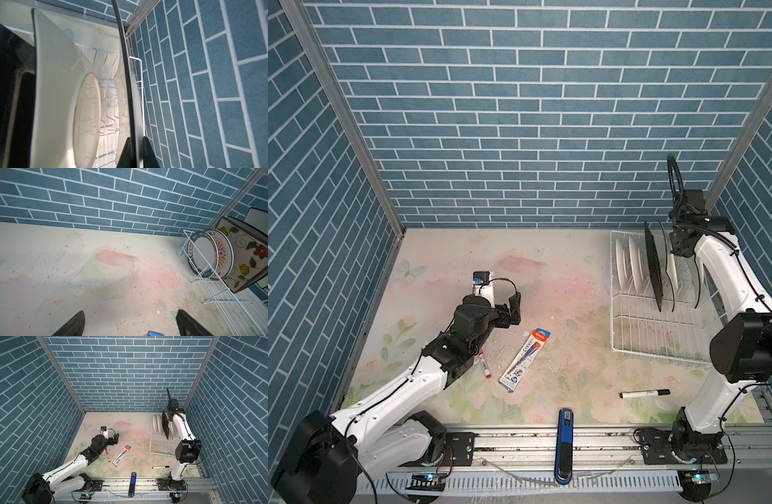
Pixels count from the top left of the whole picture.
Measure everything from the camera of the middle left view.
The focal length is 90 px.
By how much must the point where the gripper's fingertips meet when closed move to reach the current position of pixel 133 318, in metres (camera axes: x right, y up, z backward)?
(0.009, -0.104, -0.172)

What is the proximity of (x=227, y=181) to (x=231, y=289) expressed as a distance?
511 mm

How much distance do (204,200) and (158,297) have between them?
0.582 meters

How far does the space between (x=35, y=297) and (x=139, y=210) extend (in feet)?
1.673

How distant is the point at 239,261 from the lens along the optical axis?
332 mm

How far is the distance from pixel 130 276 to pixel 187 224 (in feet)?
1.803

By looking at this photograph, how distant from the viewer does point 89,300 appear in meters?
0.271

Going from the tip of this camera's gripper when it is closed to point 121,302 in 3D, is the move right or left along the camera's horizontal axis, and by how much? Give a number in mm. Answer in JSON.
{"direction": "left", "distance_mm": 26}

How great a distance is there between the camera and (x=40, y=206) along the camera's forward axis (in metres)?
0.391

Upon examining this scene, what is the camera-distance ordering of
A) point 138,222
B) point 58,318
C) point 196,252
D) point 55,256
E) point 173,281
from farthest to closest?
point 138,222 → point 196,252 → point 173,281 → point 55,256 → point 58,318

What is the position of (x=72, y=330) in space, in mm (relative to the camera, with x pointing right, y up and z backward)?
(-43, -49, -70)

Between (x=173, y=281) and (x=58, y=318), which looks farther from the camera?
(x=173, y=281)

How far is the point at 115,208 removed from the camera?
1.512 feet

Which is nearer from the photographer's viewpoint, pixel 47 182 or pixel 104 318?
pixel 104 318

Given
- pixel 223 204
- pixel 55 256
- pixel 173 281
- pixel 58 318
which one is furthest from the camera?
pixel 223 204

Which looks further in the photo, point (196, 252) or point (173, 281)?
point (196, 252)

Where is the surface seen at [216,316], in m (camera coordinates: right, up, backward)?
(0.305, -0.186, -0.329)

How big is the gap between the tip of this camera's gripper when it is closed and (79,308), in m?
0.219

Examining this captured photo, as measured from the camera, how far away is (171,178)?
420mm

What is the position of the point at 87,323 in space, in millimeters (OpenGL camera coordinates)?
(-108, -148, -236)

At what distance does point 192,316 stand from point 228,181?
654 millimetres

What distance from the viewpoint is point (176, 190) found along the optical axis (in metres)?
0.462

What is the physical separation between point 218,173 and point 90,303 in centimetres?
75.3

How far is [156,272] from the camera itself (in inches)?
15.55

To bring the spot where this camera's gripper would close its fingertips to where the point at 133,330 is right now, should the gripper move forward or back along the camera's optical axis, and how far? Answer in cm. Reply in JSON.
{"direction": "forward", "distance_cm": 15.5}

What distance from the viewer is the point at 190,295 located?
36.1cm

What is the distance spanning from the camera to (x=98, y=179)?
1.216ft
